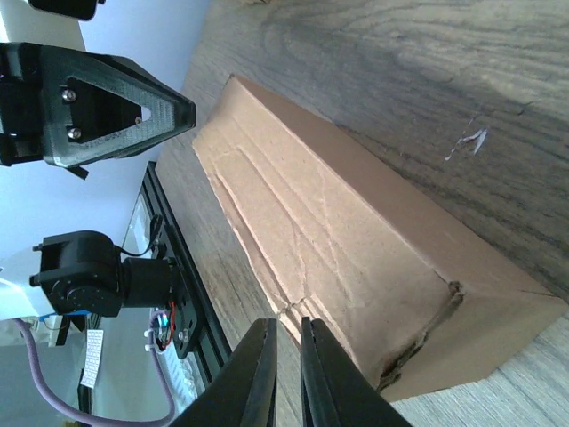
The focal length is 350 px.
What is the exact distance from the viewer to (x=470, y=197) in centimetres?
17.4

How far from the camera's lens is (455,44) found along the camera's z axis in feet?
0.63

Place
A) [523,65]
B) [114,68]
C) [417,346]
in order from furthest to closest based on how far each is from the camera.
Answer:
[114,68] > [523,65] > [417,346]

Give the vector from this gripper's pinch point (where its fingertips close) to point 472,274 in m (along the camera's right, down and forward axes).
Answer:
(0.053, -0.017, 0.004)

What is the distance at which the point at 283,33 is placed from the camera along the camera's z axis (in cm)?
34.2

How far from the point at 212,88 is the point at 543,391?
1.496ft

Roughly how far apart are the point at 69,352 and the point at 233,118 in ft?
4.83

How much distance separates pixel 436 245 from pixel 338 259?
3.1 centimetres

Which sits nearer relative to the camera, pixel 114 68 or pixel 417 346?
pixel 417 346

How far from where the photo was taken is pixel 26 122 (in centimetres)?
19.7

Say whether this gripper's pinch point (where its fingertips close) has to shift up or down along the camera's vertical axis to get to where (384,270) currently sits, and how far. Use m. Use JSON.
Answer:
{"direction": "up", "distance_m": 0.018}

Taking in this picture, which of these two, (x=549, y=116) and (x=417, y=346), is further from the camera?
(x=549, y=116)

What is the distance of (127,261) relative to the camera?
42.8 cm

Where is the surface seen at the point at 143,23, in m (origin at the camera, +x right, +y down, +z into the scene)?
(-0.225, -0.307, 0.556)

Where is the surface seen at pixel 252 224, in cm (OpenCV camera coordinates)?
(-1.3, 0.5, 15.1)

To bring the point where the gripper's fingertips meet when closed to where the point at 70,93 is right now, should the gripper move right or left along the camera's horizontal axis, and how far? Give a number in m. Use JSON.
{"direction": "left", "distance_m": 0.121}

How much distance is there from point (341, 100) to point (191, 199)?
0.914 feet

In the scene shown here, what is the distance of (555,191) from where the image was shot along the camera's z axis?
0.15 metres

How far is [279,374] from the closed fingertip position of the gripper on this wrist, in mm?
202

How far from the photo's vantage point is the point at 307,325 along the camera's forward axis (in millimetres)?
87

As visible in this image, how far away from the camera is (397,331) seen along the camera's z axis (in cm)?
9.1

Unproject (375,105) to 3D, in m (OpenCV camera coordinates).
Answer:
(0.063, -0.073, 0.233)

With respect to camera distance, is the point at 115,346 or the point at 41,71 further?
the point at 115,346

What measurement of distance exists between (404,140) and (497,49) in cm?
6.3

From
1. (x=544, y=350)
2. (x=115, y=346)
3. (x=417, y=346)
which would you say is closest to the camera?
(x=417, y=346)

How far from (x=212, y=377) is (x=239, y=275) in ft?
0.37

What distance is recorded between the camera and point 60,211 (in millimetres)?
653
